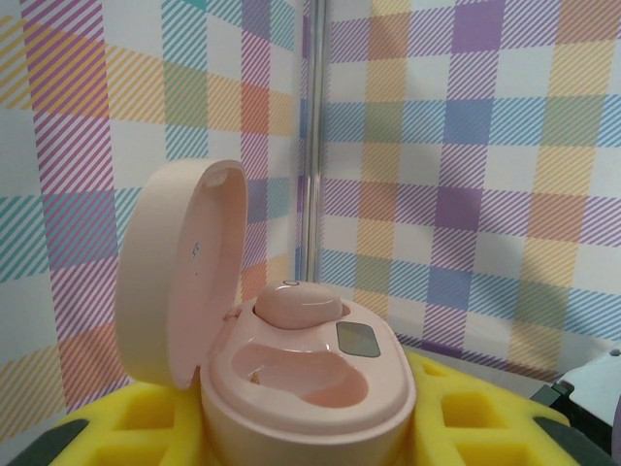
A curtain drawn sideways across the camera's view hides the lid at [192, 191] sooner than the earbud at [292, 305]. Was it drawn from the right or left?
left
With two side-by-side cameras at this spot, which would have the smaller pixel offset between views: the lid at [192, 191] or the earbud at [292, 305]?
the earbud
Would a camera move just long enough to touch the lid at [192, 191] be too short to touch the earbud at [292, 305]?
yes
Nudge the lid at [192, 191] a little rightward in the picture: are the earbud at [292, 305] and the lid at [192, 191] then further apart or closer together?
closer together
